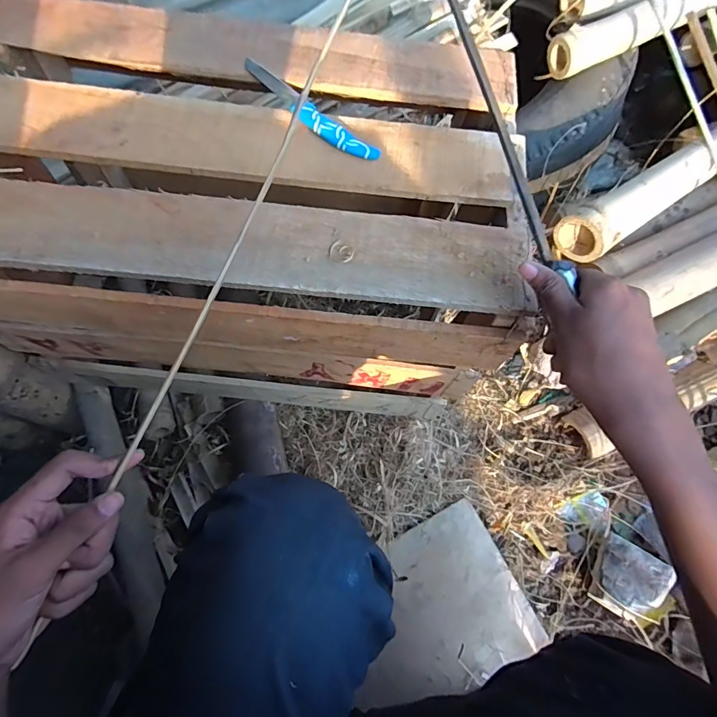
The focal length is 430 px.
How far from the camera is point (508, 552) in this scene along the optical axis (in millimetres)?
686

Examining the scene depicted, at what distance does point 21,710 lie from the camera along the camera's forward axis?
0.570m

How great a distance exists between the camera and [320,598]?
25.3cm

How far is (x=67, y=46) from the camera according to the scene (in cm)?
45.0

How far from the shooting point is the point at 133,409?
694mm

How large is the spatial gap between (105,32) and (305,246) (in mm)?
344

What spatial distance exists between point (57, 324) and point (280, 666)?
41.4 cm

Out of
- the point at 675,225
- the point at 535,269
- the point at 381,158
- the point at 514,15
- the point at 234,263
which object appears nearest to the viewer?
the point at 535,269

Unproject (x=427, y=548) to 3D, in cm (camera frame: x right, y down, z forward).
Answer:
(11.0, 29.9, 67.6)

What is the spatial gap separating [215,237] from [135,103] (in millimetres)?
176

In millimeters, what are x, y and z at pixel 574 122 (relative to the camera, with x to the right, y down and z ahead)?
(330, -360, 654)

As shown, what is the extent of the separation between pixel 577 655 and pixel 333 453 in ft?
1.336

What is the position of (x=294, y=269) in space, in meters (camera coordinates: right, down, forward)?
(-0.056, -0.078, 0.373)

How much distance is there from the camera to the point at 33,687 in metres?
0.584

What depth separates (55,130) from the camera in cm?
41.0

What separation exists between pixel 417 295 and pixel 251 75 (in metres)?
0.301

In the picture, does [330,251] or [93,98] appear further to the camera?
[93,98]

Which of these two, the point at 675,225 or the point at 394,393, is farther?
the point at 675,225

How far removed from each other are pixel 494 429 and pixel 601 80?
58.2cm

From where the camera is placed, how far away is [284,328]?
1.313 ft

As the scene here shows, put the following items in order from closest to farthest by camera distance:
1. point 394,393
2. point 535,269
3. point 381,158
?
point 535,269 < point 381,158 < point 394,393

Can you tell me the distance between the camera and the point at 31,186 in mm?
382

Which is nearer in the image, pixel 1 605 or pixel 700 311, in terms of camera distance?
pixel 1 605
